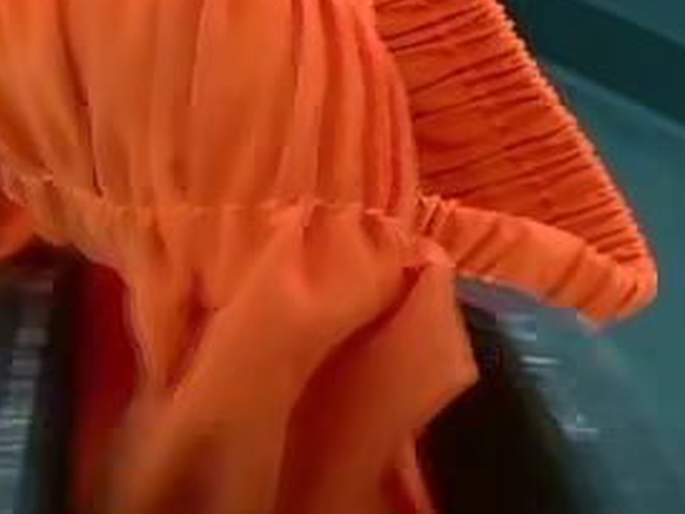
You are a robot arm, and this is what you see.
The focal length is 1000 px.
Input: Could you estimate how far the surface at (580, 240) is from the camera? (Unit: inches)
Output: About 4.3 in.
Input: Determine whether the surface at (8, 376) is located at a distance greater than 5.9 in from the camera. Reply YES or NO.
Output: NO
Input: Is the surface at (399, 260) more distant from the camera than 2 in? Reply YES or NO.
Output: YES
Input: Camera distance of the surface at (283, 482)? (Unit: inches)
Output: Maybe 3.0 in.
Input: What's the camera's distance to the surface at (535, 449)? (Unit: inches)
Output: About 2.8 in from the camera.
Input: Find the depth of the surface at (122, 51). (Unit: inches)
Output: 2.6 in from the camera.
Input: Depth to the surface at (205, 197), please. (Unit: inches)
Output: I'd say 2.7 in.
